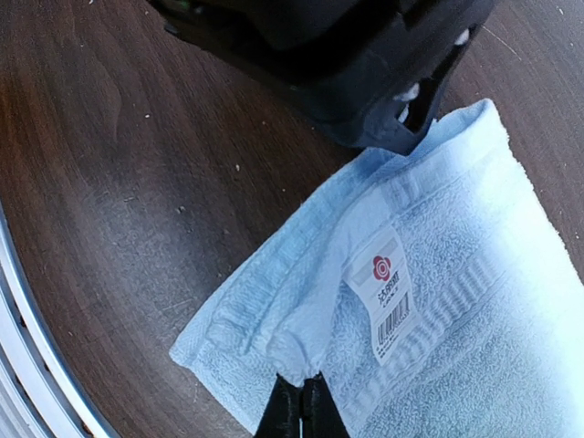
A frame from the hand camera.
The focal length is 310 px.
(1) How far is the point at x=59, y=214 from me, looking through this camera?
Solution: 12.8 centimeters
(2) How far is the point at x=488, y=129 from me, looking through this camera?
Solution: 12.8 centimeters
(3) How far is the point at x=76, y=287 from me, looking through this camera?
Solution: 12.5 centimeters
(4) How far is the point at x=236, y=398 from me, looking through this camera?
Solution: 12.6 centimeters
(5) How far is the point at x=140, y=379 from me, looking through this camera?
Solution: 12.4 centimeters
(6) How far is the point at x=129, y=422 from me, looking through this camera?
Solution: 12.0 centimeters
